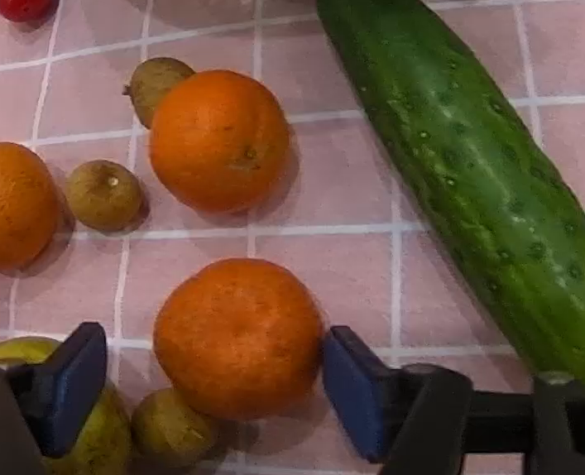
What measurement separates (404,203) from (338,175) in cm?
2.4

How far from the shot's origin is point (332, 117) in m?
0.20

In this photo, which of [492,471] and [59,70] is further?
[59,70]

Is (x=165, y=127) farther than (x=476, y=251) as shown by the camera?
Yes

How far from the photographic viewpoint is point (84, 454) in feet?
0.48

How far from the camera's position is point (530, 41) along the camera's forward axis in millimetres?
190

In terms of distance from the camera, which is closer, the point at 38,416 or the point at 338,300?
the point at 38,416

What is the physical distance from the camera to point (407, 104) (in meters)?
0.16

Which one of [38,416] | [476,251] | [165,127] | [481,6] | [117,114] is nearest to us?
[38,416]

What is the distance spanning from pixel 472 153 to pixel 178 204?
0.339 ft

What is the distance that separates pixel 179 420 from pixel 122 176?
0.271ft

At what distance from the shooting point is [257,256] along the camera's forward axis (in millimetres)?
199

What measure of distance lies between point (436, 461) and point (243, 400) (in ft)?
0.30

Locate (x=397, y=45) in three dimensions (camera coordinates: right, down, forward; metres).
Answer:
(0.030, -0.053, 0.166)

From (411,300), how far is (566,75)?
0.09 meters

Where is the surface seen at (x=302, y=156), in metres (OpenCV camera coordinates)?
(0.003, -0.026, 0.203)

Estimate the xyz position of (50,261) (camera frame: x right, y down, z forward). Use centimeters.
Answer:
(-9.0, 1.0, 21.9)

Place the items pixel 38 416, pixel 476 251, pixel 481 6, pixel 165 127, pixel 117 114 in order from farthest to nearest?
pixel 117 114 > pixel 481 6 > pixel 165 127 > pixel 476 251 > pixel 38 416

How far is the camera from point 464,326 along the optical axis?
0.588 feet

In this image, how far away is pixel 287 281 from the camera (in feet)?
0.55

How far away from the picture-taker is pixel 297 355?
0.521 feet

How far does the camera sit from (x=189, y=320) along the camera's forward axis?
162 mm

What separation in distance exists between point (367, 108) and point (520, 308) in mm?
71
